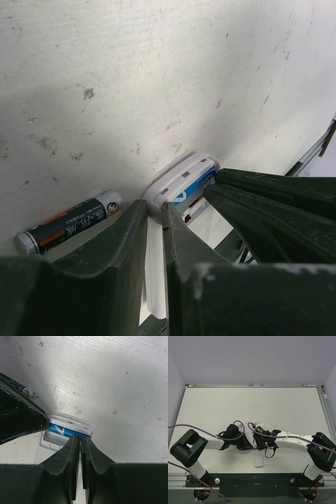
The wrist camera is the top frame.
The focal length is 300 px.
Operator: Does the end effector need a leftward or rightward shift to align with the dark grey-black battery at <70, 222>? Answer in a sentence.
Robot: With respect to the fingers, the dark grey-black battery at <70, 222> is located on the left.
